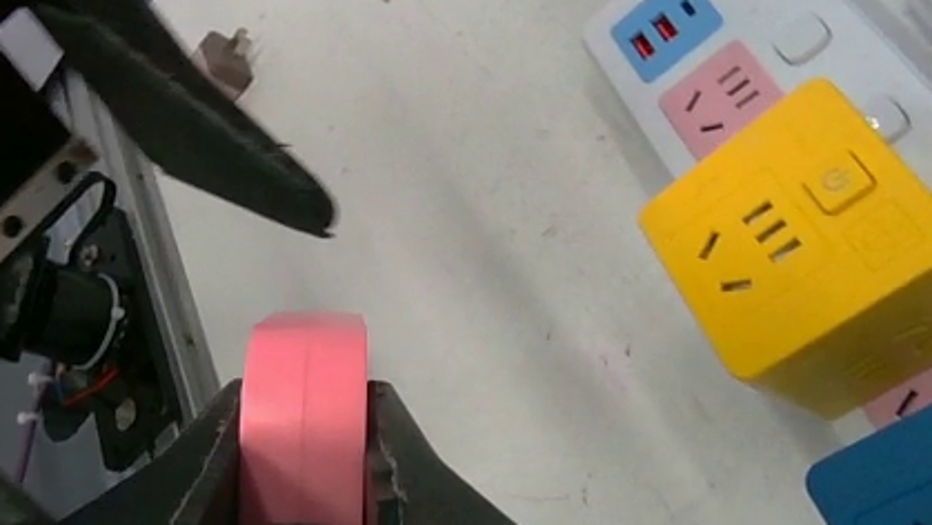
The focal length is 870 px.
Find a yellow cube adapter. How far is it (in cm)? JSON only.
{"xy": [830, 281], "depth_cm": 20.2}
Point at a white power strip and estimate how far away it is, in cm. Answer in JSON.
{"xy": [732, 18], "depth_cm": 30.5}
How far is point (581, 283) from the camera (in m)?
0.353
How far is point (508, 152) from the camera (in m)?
0.401
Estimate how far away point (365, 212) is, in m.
0.457
